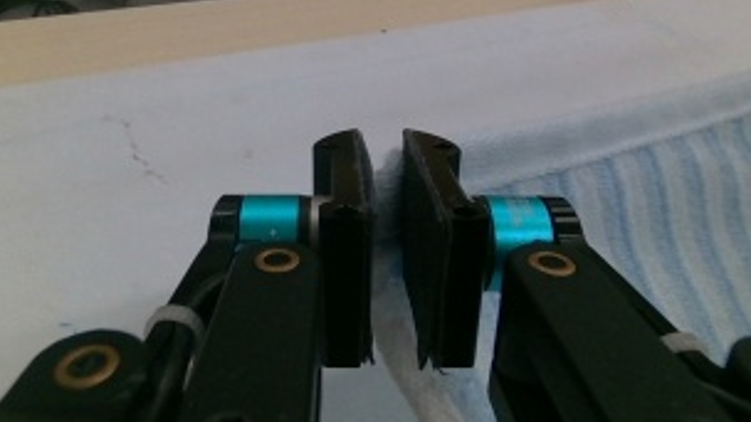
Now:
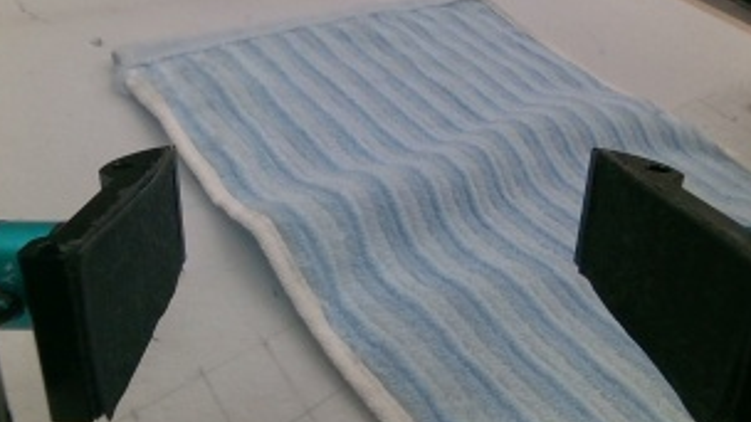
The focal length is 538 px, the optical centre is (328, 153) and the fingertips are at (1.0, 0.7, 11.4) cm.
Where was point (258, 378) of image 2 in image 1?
out of view
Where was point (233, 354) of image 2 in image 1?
out of view
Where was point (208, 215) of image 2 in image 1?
out of view
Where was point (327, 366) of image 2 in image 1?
out of view
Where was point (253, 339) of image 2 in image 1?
out of view
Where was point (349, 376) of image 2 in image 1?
out of view
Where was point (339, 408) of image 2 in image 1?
out of view
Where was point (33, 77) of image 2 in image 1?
[138, 291]
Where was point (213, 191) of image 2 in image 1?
out of view
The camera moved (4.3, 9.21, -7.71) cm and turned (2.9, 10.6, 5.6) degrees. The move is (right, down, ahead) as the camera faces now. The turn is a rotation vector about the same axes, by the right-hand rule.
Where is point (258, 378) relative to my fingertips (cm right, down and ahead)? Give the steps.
Match in image 1: out of view, so can't triangulate
Depth ≈ 15.2 cm
Right of the camera = (x - centre x) × depth / focal length = (258 - 328) × 15.2 / 538 = -2.0 cm
Down from the camera = (y - centre y) × depth / focal length = (378 - 153) × 15.2 / 538 = 6.4 cm
From the fingertips = (right, down, depth) - fingertips = (-2.0, 6.4, 15.2) - (1.0, 0.7, 11.4) = (-3.0, 5.7, 3.8) cm
Would the fingertips close on that exact spot? no
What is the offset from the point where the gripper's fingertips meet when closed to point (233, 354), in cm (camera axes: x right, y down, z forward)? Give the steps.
Match in image 1: out of view, so can't triangulate
Depth ≈ 15.6 cm
Right of the camera = (x - centre x) × depth / focal length = (233 - 328) × 15.6 / 538 = -2.8 cm
Down from the camera = (y - centre y) × depth / focal length = (354 - 153) × 15.6 / 538 = 5.8 cm
From the fingertips = (right, down, depth) - fingertips = (-2.8, 5.8, 15.6) - (1.0, 0.7, 11.4) = (-3.8, 5.1, 4.2) cm
Would the fingertips close on that exact spot? no
